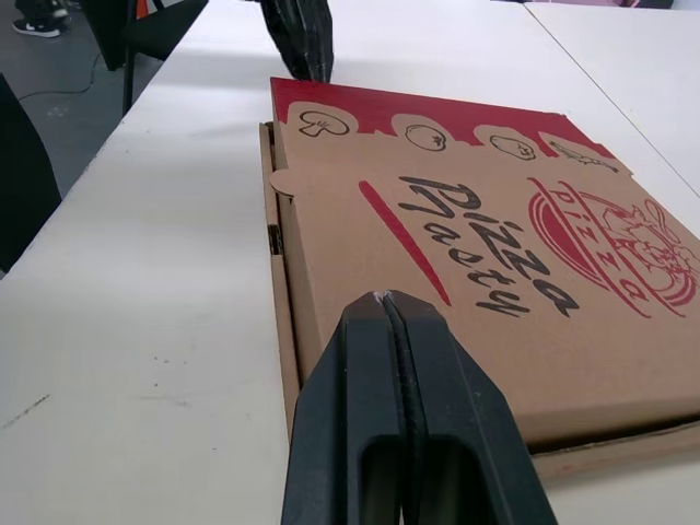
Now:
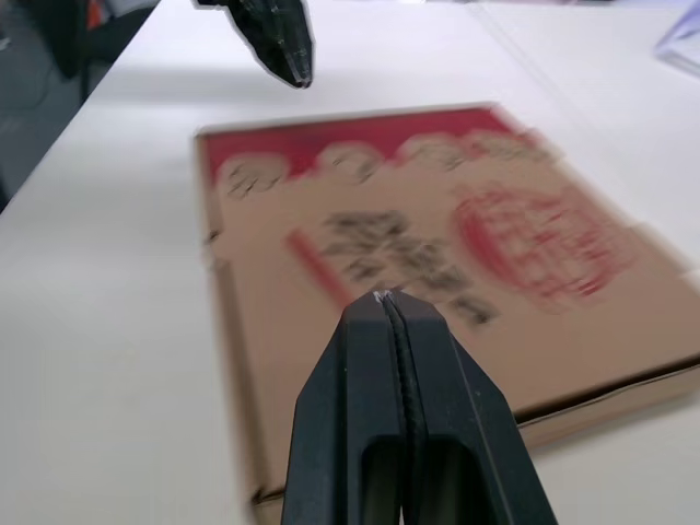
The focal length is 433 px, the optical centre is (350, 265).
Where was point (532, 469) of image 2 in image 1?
on the gripper
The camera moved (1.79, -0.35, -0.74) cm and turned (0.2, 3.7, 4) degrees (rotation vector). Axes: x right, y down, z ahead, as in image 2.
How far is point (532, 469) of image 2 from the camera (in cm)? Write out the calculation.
Same point in image 1: it moves with the camera, so can't triangulate
Depth: about 5.7 cm
